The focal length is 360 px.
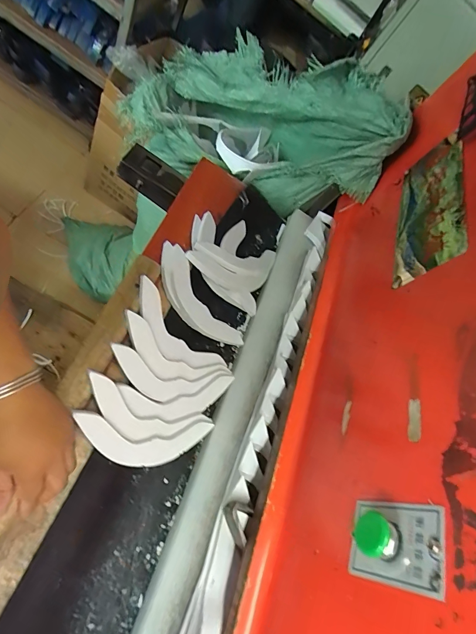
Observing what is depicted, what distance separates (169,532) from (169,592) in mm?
63

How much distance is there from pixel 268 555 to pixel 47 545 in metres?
0.247

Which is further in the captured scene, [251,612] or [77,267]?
[77,267]

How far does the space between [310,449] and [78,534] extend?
0.474 meters

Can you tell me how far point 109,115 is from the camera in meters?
1.275

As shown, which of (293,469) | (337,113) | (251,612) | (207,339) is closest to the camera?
(251,612)

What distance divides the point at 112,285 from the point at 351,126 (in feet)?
3.387

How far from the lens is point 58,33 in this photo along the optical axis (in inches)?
52.20

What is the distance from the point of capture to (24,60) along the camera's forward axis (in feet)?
4.628

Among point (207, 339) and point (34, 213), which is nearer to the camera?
point (207, 339)

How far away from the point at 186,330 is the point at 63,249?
49.12 inches

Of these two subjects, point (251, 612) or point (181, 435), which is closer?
point (251, 612)

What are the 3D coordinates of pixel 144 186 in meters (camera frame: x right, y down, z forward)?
(-0.180, -0.252, 0.687)

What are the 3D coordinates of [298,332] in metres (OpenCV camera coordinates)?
(0.105, 0.027, 0.624)

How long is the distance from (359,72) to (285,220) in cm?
29.2

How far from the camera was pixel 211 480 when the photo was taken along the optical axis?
487 mm

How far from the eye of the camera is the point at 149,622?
1.324 feet

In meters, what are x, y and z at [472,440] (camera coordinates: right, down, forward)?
(0.186, 0.098, 0.282)

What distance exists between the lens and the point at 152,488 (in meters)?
0.469

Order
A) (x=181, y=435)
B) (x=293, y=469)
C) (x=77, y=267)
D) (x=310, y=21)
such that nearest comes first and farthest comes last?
(x=181, y=435) < (x=293, y=469) < (x=310, y=21) < (x=77, y=267)

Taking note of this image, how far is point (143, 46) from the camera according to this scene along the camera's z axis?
4.847 ft

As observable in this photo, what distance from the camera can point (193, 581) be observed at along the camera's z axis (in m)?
0.423

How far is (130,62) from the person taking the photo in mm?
1186
